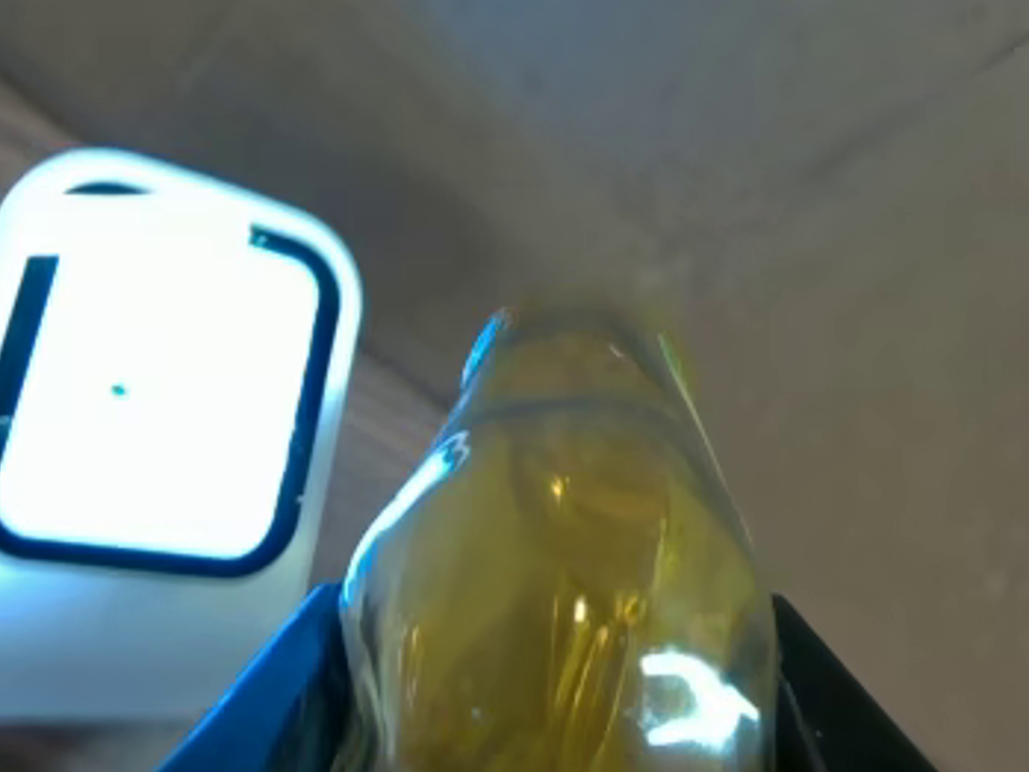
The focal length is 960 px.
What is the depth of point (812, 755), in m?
0.07
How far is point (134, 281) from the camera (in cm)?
21.3
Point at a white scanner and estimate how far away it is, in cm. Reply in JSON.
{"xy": [131, 458], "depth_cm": 20.8}
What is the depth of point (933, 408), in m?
0.30
